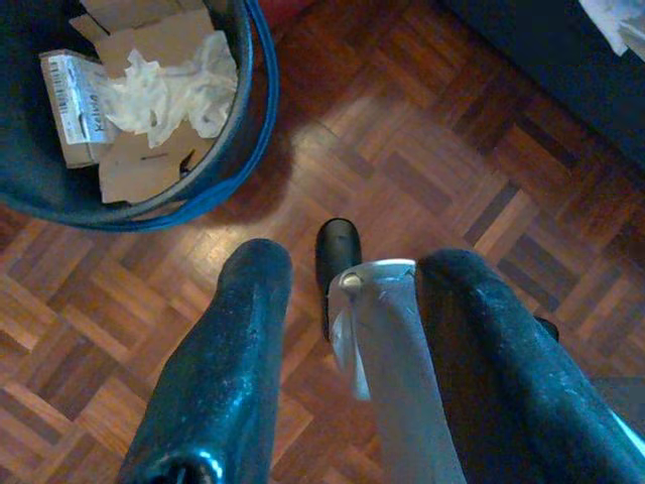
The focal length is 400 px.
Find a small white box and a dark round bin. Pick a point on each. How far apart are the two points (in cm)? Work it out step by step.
Small white box: pixel (75, 95), depth ≈ 46.2 cm
Dark round bin: pixel (238, 130), depth ≈ 37.4 cm
Gap in the image plane ≈ 21.5 cm
Depth gap = 46.2 - 37.4 = 8.8 cm
Distance = √(gap in the image plane² + depth gap²) = √(21.5² + 8.8²) = 23.2 cm
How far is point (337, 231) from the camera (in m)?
0.634
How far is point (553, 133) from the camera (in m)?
0.642
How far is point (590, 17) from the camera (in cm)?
44.2
